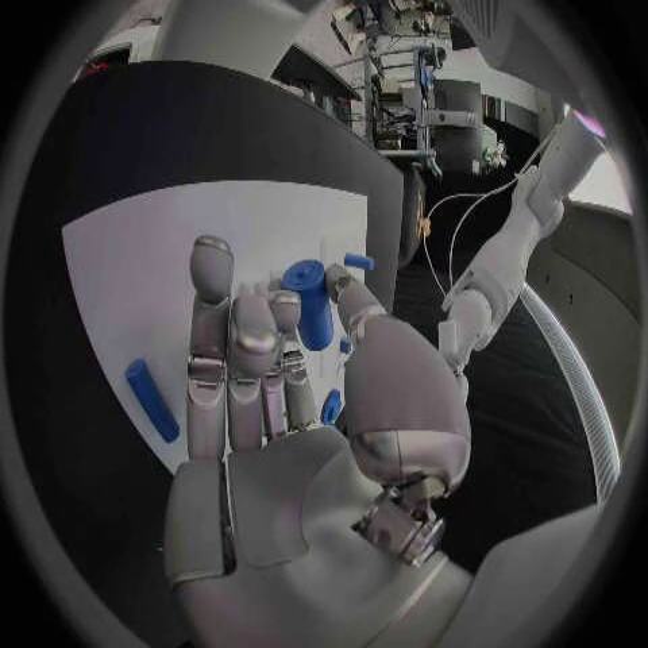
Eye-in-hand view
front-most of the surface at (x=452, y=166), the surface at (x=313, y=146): The surface at (x=313, y=146).
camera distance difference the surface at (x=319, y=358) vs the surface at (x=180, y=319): 18 cm.
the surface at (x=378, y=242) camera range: 43 cm.
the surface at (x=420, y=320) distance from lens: 162 cm.
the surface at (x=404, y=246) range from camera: 134 cm.
